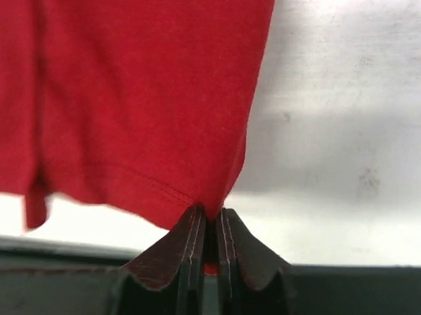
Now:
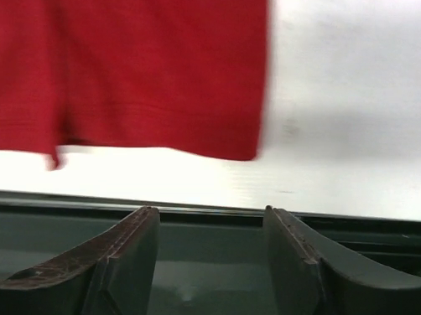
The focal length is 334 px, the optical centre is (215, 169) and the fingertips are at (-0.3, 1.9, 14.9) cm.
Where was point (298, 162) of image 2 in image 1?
[377, 217]
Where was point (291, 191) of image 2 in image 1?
[367, 248]
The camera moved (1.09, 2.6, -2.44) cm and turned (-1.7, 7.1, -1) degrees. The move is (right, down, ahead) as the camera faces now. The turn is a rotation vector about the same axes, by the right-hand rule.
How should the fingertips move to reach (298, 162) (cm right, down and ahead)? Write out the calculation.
Same point in image 1: (377, 217)
Lens distortion: small
With the camera's turn undone = (377, 217) rotated by (1.7, -7.1, 1) degrees = (327, 207)
Shift in y = 207 − 162 = 45 px
Pixels from centre = 207 − 169 = 38 px
Depth = (focal length × move down − pixels from centre × move ahead) / shift = (334 × 2.6 − 38 × (-2.44)) / 45 = (868.4 − (-92.72)) / 45 = 961.12 / 45 = 21.4 cm
Right of the camera = (x − centre x) × depth / focal length = (298 − 215) × 21.4 / 334 = 5.3 cm
Down from the camera = (y − centre y) × depth / focal length = (162 − 169) × 21.4 / 334 = -0.4 cm
From the fingertips = (right, down, depth) − fingertips = (5.3, -0.4, 21.4) − (-0.3, 1.9, 14.9) = (5.6, -2.3, 6.5) cm
Between the fingers? no
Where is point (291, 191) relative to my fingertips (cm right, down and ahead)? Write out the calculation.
Same point in image 1: (367, 248)
Lens distortion: small
With the camera's turn undone = (367, 248) rotated by (1.7, -7.1, 1) degrees = (317, 236)
Shift in y = 236 − 191 = 45 px
Pixels from centre = 236 − 169 = 67 px
Depth = (focal length × move down − pixels from centre × move ahead) / shift = (334 × 2.6 − 67 × (-2.44)) / 45 = (868.4 − (-163.48)) / 45 = 1031.88 / 45 = 22.9 cm
Right of the camera = (x − centre x) × depth / focal length = (291 − 215) × 22.9 / 334 = 5.2 cm
Down from the camera = (y − centre y) × depth / focal length = (191 − 169) × 22.9 / 334 = 1.5 cm
From the fingertips = (right, down, depth) − fingertips = (5.2, 1.5, 22.9) − (-0.3, 1.9, 14.9) = (5.5, -0.4, 8.0) cm
Between the fingers? no
